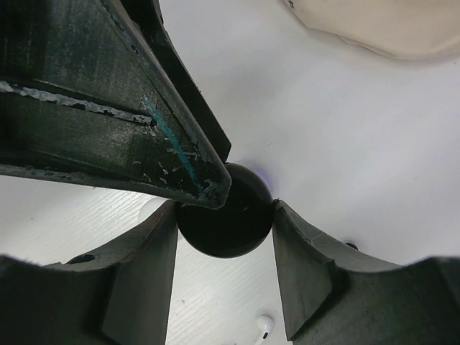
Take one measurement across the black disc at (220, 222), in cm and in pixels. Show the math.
Physical span: about 4.6 cm
Opposite edges: (193, 246), (265, 185)
Span in the image = sqrt((265 - 193)^2 + (246 - 185)^2) = 94 px
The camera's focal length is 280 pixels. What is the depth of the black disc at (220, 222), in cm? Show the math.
Distance = focal length * physical span / span in the image = 280 * 4.6 / 94 = 13.7 cm
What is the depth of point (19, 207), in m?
0.316
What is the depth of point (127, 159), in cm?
9.0
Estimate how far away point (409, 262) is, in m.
0.289
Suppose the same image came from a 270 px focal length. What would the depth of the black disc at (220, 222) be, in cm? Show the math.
Distance = focal length * physical span / span in the image = 270 * 4.6 / 94 = 13.2 cm
